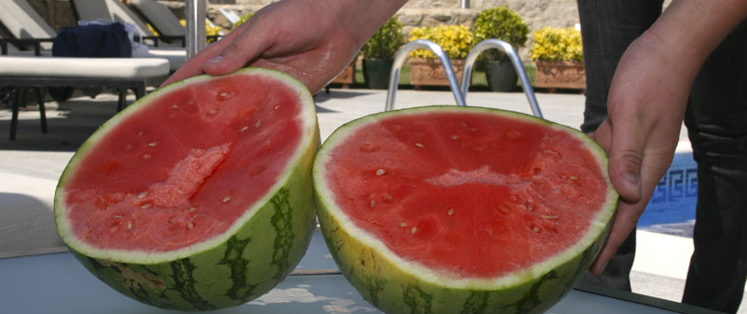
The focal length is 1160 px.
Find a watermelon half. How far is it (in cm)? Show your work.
Position in the image: (196, 191)
Edge pixels: (77, 258), (316, 122)
Apparent size = sqrt((316 - 77)^2 + (258 - 122)^2) = 275 px
Real size ≈ 24.3 cm
Distance from the camera = focal length * real size / apparent size = 1160 * 24.3 / 275 = 102.5 cm
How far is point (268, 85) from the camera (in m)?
1.105
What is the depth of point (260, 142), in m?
1.049
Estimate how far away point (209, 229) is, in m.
0.992
